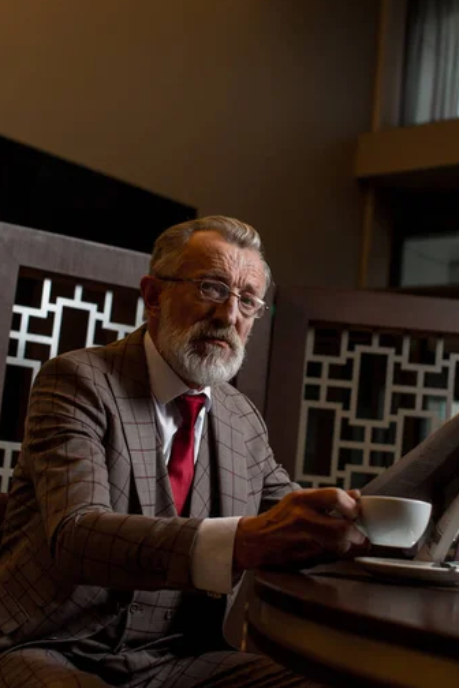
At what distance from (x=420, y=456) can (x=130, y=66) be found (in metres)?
4.15

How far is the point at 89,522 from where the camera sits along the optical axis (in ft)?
4.37

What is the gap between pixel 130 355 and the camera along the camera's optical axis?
5.72 ft

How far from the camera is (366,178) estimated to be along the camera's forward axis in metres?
6.91

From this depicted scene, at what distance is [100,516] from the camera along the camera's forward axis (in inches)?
52.4

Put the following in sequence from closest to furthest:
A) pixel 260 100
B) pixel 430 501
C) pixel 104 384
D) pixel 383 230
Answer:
pixel 430 501 → pixel 104 384 → pixel 260 100 → pixel 383 230

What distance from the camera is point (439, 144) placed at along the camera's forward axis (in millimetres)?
6598

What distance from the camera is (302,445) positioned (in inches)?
111

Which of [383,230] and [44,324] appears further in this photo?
[383,230]

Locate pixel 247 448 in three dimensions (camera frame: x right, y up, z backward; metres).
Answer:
(0.03, -0.19, -1.85)

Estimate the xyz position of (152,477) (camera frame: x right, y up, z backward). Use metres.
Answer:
(-0.12, -0.21, -1.61)

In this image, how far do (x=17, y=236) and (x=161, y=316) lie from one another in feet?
2.17

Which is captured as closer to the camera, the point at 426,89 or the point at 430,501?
the point at 430,501

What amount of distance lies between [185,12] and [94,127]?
1005mm

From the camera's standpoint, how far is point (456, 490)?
1.35 m

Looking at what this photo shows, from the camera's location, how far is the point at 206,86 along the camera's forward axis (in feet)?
18.3

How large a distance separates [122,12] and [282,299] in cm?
282

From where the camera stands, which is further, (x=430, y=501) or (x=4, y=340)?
(x=4, y=340)

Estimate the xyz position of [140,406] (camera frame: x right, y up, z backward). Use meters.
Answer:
(-0.15, -0.10, -1.65)

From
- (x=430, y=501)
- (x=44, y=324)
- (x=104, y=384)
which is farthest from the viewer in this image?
(x=44, y=324)

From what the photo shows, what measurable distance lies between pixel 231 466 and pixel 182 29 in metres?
4.14

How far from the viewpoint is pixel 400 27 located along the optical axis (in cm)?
715

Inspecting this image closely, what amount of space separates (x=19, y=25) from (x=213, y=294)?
3.06 m
